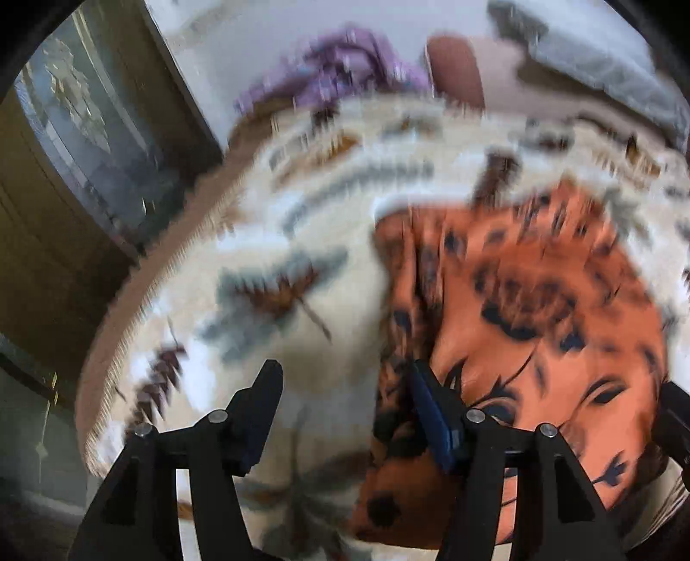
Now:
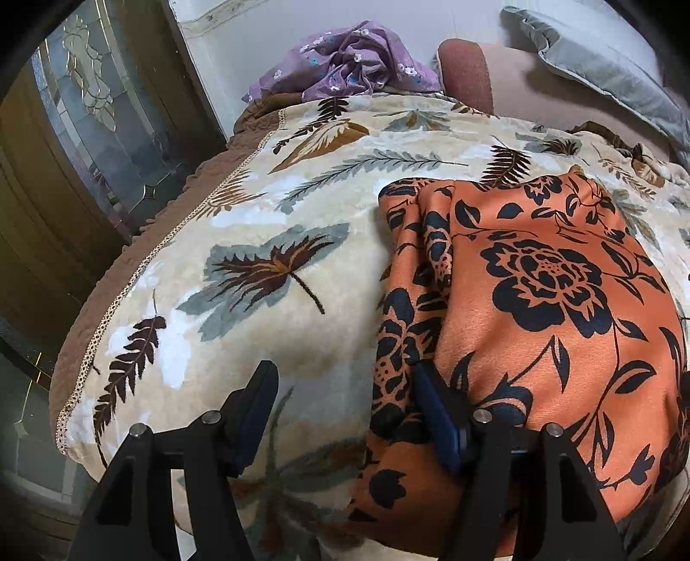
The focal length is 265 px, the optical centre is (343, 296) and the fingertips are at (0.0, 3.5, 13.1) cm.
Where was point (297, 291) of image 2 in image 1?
[305, 316]
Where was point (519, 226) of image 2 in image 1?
[506, 249]
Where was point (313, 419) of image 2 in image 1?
[327, 434]
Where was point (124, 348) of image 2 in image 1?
[147, 373]
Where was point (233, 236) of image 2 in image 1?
[239, 260]
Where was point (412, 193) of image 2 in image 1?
[407, 224]
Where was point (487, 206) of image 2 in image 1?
[476, 232]
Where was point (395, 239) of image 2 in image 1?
[391, 269]
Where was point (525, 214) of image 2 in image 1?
[512, 237]
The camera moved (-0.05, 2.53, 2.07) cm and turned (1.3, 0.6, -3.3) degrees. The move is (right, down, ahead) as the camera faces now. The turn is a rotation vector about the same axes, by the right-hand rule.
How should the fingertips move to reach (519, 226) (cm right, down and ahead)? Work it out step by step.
Same point in image 1: (506, 249)
Lens distortion: too large to triangulate
Estimated depth ≈ 14.8 cm
Right of the camera ≈ 12.2 cm
Down from the camera ≈ -4.8 cm
Offset = (right, down, depth) - fingertips = (12.2, -4.8, 14.8) - (0.0, 3.5, 13.1) = (12.2, -8.3, 1.7) cm
Between the fingers? no
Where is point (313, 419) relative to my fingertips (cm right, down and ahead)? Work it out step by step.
Same point in image 1: (327, 434)
Lens distortion: too large to triangulate
Estimated depth ≈ 13.9 cm
Right of the camera ≈ -1.7 cm
Down from the camera ≈ 7.1 cm
Offset = (right, down, depth) - fingertips = (-1.7, 7.1, 13.9) - (0.0, 3.5, 13.1) = (-1.7, 3.6, 0.8) cm
Between the fingers? no
